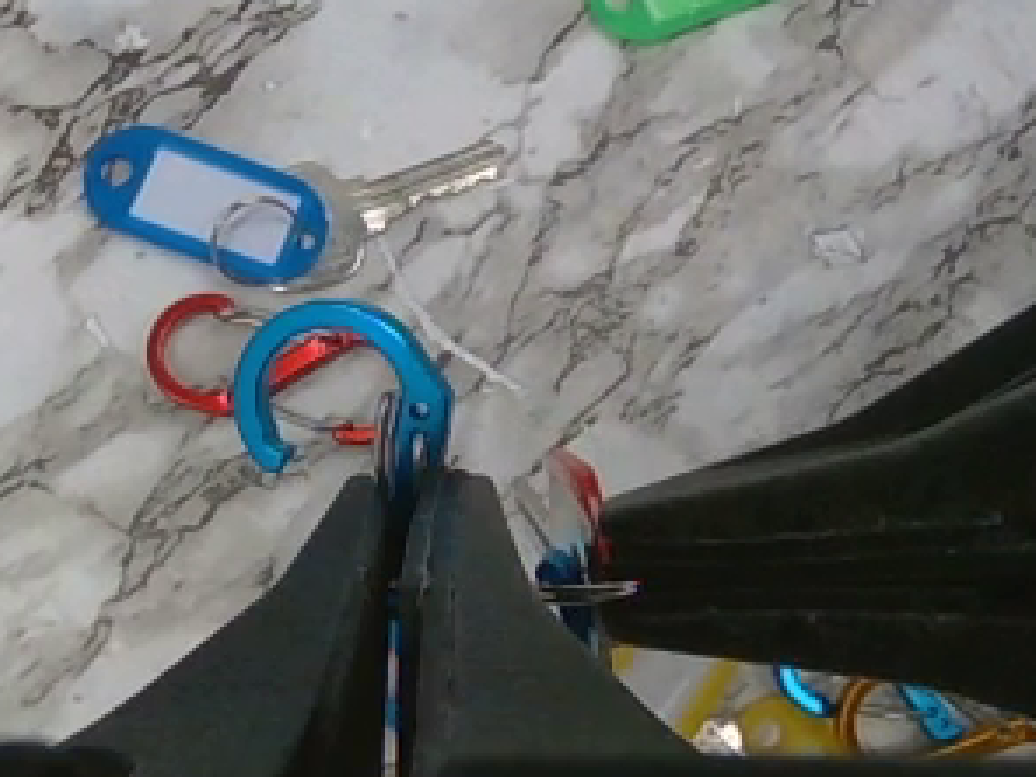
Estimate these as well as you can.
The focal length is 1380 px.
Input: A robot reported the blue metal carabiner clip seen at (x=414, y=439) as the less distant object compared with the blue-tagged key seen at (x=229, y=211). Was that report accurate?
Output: yes
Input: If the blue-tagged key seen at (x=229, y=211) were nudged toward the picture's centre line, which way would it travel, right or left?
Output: right
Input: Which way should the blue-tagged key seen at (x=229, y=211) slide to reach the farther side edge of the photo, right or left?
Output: right
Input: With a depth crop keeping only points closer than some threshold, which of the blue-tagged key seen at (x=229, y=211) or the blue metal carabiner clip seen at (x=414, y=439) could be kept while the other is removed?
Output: the blue metal carabiner clip
